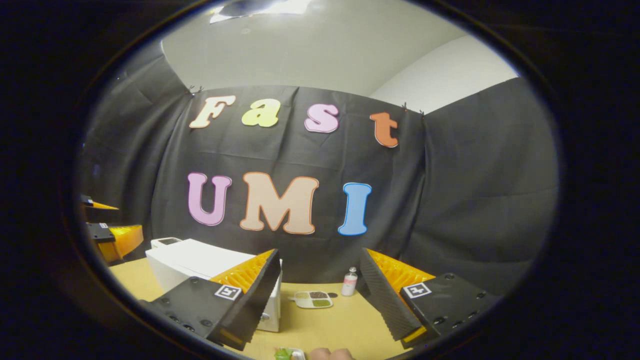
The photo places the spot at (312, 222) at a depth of 0.794 m.
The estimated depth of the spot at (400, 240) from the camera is 0.858 m.
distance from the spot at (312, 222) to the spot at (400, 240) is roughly 0.577 m
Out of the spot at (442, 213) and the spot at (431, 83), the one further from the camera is the spot at (431, 83).
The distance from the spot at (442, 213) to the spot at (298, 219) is 0.807 m.
